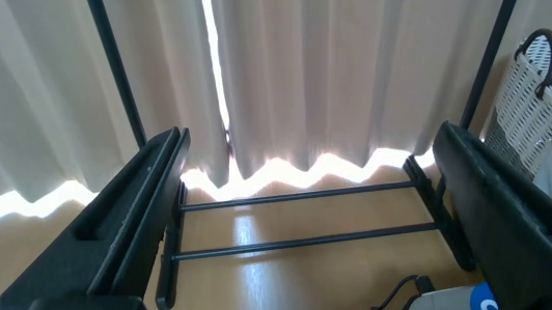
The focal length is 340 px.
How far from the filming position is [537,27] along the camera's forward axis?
2.822ft

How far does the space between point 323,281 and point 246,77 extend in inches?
21.43

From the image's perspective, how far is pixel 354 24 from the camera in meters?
0.821

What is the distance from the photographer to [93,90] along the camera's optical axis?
2.906 ft

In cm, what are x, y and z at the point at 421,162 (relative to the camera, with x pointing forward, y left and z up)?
(111.6, -47.8, -2.3)

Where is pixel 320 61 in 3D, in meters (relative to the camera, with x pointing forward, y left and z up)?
(0.882, -0.113, 0.243)

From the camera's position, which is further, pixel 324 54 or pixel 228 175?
pixel 228 175

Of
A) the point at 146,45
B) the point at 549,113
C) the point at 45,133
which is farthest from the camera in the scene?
the point at 45,133

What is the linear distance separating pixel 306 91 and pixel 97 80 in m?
0.535

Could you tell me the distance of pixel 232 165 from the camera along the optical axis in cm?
104.7

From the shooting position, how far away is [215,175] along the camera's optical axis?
103.8 cm

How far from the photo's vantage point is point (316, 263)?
2.851 feet

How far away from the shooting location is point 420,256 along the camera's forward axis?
34.24 inches

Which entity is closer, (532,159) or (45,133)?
(532,159)

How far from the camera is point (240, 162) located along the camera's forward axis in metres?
1.032

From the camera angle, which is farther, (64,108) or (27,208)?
(27,208)

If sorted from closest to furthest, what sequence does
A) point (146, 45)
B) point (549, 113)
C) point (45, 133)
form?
point (549, 113), point (146, 45), point (45, 133)

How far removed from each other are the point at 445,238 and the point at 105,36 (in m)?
0.909

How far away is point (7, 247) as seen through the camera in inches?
37.92

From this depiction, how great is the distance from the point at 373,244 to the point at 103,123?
801 mm

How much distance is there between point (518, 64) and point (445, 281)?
1.691 feet

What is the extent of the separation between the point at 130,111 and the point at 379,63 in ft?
1.973

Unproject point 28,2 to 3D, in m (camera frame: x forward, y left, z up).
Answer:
(0.704, 0.504, 0.311)
